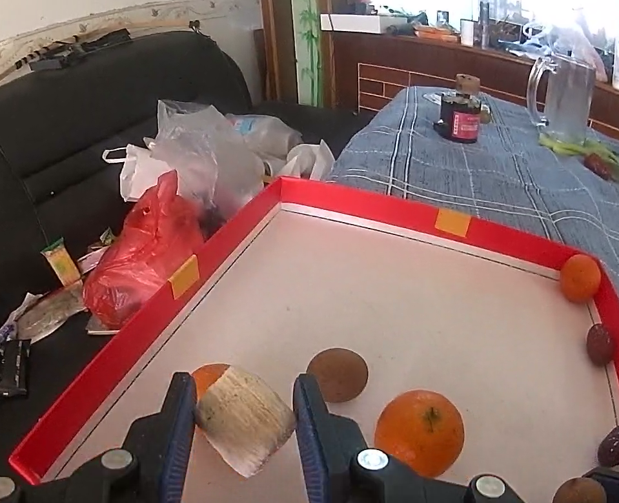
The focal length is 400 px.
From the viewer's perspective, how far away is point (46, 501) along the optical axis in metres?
0.06

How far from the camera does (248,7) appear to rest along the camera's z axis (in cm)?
149.5

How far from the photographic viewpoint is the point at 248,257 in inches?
9.84

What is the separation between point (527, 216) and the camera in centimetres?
34.0

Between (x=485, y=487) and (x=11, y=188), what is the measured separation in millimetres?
931

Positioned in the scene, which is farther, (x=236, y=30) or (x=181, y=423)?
(x=236, y=30)

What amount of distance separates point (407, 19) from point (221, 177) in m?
0.95

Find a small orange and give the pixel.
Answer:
[208,378]

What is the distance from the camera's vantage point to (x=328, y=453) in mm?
80

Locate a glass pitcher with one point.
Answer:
(565, 93)

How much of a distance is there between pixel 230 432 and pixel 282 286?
133 millimetres

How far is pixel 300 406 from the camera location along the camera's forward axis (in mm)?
106

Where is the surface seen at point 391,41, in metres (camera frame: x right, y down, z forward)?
(0.278, -0.658, 1.115)

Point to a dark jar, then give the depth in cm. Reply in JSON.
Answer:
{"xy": [459, 116], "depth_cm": 48.1}

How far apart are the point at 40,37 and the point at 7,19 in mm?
125

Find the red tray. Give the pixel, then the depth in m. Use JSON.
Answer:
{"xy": [145, 322], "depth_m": 0.168}

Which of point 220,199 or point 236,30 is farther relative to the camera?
point 236,30

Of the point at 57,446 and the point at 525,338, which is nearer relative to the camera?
the point at 57,446

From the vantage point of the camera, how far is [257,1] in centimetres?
152.6

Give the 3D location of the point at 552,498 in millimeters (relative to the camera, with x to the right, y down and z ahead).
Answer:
(112, 101, 125)

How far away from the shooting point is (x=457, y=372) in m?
0.18
